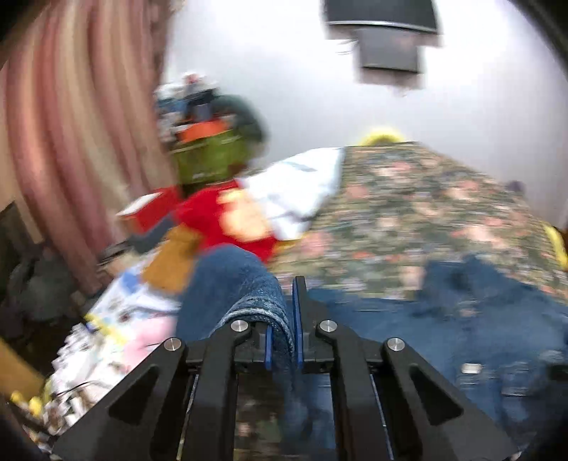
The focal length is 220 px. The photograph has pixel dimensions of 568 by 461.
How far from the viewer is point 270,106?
55.99 inches

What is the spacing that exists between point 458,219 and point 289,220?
41.2 cm

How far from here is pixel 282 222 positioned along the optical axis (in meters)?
0.51

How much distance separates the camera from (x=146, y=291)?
498 millimetres

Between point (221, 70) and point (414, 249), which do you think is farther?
point (221, 70)

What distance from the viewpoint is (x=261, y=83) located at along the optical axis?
1331mm

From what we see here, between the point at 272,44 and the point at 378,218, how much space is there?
1474mm

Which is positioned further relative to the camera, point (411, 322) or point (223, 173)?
point (223, 173)

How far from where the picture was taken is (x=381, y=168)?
60.5 cm

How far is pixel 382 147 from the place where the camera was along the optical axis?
27.43 inches

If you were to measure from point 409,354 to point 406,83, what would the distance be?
152.8 cm

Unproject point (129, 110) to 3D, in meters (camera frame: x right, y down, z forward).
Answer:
(-1.096, -0.822, 1.071)

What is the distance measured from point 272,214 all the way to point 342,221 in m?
0.16

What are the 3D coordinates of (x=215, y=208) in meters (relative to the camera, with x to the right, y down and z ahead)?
(-0.157, -0.043, 0.474)

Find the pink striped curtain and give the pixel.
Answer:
[71, 124]

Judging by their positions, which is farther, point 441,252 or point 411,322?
point 441,252

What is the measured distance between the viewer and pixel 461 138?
3.338 feet

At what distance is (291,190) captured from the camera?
1.848ft
